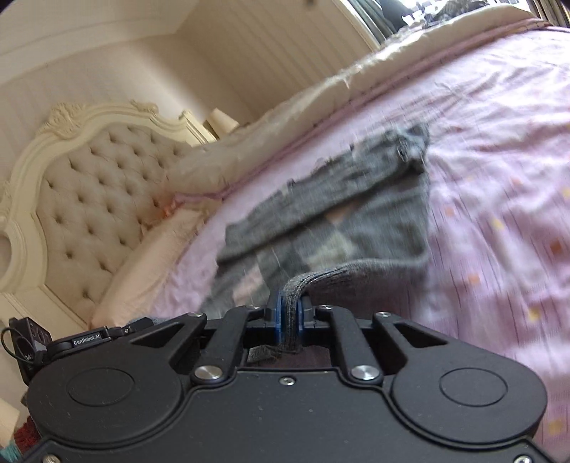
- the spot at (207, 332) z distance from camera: 9 cm.
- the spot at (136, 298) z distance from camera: 72 cm.
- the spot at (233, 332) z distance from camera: 8 cm.
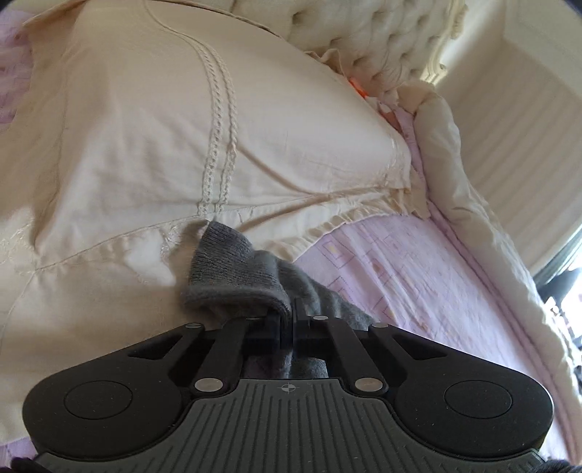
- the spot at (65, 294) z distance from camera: 9 cm.
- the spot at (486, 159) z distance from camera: 168 cm.
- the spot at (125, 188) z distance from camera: 12 cm.
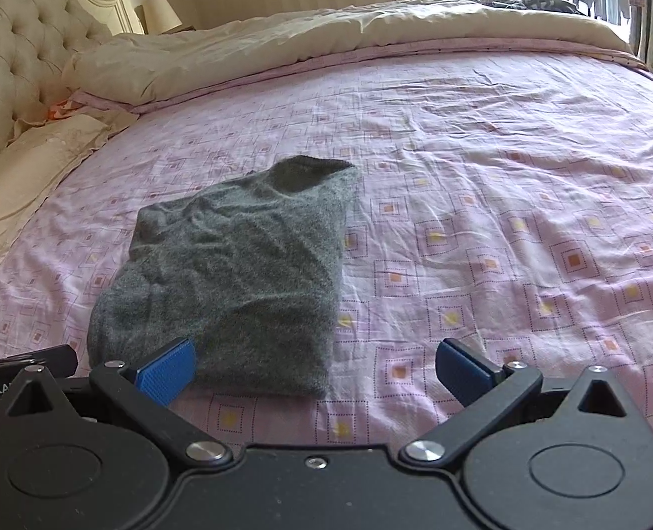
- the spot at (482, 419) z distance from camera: 7 cm.
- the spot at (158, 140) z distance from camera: 67 cm.
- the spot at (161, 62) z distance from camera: 95 cm.
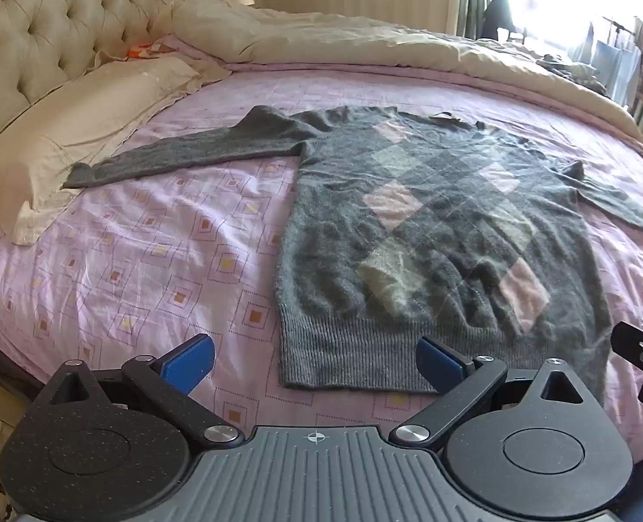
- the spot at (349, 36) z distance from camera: 76 cm.
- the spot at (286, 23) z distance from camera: 96 cm.
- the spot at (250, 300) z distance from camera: 27 cm.
